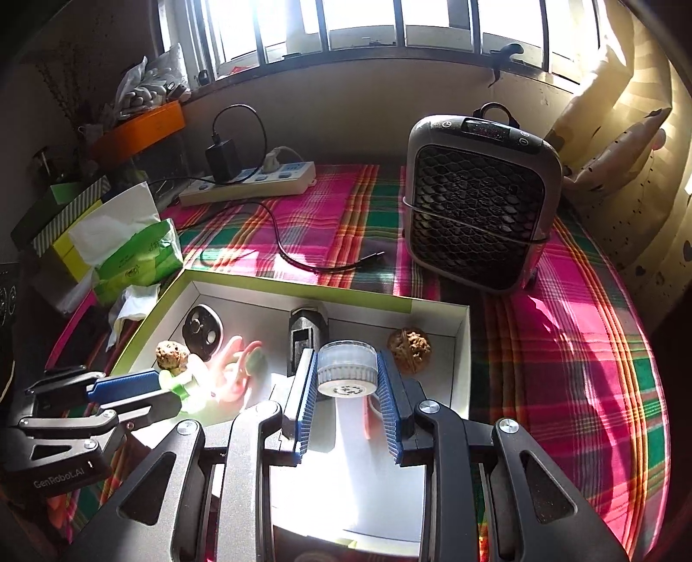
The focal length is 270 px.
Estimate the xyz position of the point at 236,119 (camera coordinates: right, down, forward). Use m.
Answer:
(-0.229, -0.365, 0.448)

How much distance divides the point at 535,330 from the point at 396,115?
41.4 centimetres

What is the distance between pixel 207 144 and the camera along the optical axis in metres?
0.50

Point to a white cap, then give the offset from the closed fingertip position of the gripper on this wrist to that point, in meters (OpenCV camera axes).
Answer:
(346,368), offset (0.000, -0.005, -0.025)

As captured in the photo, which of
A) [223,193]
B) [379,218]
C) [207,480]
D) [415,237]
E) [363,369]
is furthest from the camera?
[223,193]

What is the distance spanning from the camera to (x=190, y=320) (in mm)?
192

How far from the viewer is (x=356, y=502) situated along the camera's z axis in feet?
0.37

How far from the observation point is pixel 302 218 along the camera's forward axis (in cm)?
31.0

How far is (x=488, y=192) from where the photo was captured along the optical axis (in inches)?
5.78

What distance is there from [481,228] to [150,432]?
0.29 m

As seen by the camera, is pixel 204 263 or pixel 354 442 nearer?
pixel 354 442

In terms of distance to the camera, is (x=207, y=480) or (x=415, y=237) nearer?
(x=207, y=480)

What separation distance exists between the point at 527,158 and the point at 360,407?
185mm

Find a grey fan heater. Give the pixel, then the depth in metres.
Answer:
(476, 203), 0.157 metres

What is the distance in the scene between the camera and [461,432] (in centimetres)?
6.4

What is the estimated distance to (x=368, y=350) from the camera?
0.364ft

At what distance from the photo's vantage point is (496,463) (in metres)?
0.06

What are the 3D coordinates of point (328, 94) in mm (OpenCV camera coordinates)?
(-29, -362, 393)

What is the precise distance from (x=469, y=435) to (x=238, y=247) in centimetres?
29.0
